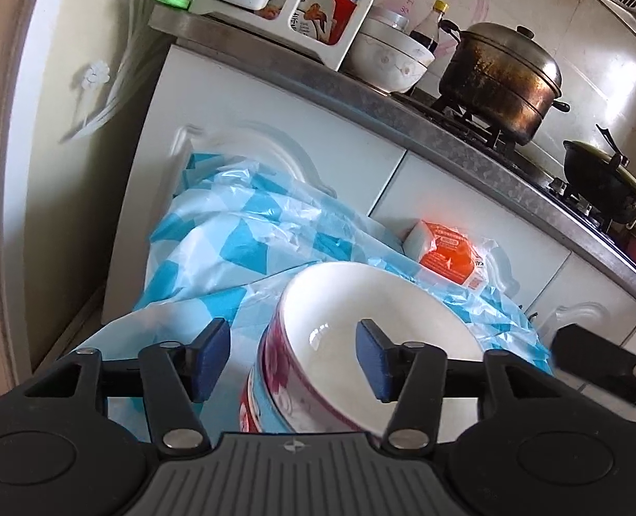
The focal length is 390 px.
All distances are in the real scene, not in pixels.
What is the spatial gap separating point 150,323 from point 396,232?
46.0cm

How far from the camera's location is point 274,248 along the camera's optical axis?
421 millimetres

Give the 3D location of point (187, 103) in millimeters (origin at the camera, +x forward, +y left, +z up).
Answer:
(526, 196, 232)

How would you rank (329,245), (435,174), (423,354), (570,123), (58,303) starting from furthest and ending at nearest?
(570,123) > (58,303) > (435,174) > (329,245) > (423,354)

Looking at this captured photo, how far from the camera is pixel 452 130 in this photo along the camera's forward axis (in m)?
0.538

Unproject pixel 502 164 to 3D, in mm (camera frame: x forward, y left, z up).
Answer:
(546, -294, 143)

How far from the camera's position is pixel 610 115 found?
95.2 centimetres

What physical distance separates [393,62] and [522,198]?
11.67 inches

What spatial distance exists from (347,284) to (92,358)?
0.455ft

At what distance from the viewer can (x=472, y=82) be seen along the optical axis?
662 mm

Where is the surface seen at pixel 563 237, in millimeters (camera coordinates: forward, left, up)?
(598, -448, 30)

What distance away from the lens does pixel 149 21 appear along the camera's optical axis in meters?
0.441

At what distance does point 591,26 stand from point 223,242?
127.9 cm

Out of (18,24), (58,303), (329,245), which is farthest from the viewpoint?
(58,303)

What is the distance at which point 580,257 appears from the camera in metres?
0.632

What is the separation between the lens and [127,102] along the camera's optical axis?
582 mm

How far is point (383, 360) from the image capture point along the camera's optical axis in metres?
0.107

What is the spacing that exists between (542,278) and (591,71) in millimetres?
800

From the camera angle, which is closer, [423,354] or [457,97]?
[423,354]

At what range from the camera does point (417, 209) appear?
0.598 m

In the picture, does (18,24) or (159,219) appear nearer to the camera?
(18,24)

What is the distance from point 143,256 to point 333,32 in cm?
49.9

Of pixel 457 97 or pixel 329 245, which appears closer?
pixel 329 245
